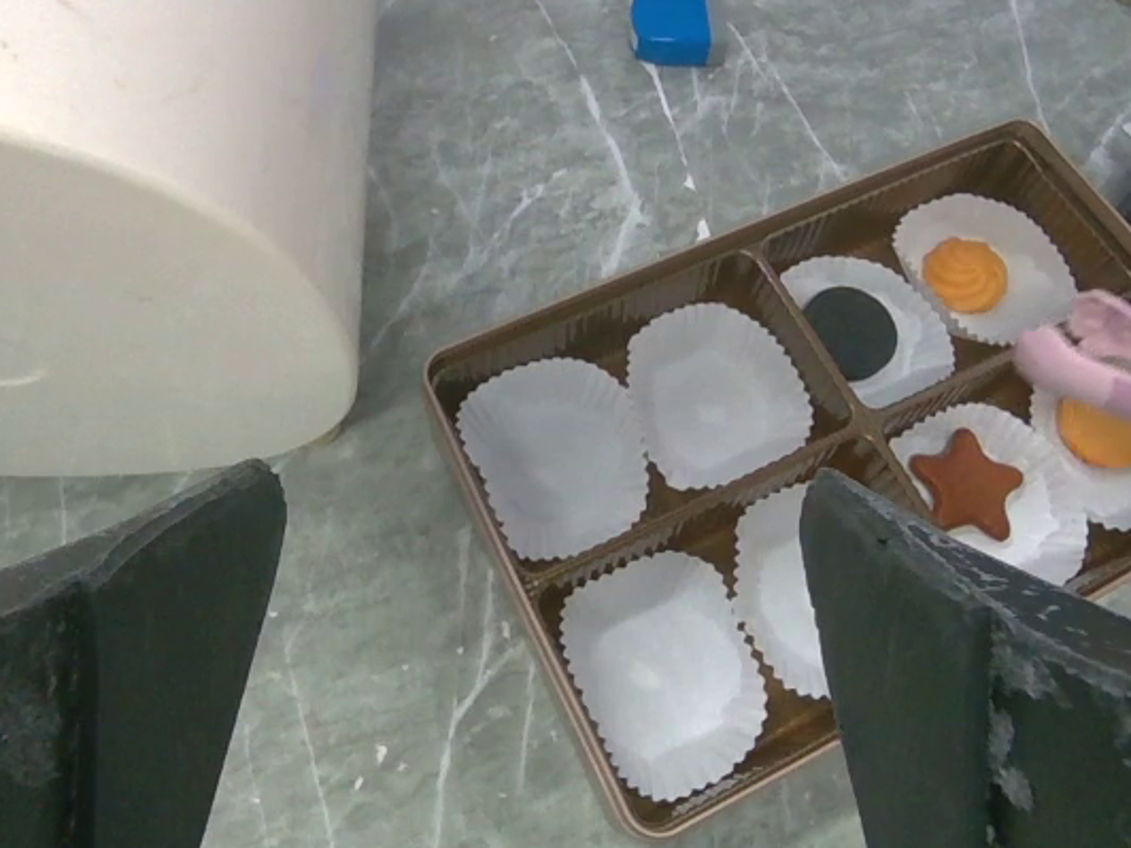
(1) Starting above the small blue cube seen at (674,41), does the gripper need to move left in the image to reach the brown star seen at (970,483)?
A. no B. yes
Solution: A. no
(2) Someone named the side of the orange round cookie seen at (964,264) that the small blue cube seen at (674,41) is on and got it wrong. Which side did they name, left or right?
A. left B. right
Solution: B. right
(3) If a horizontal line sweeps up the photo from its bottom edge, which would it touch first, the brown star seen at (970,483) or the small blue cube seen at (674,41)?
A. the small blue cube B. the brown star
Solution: B. the brown star
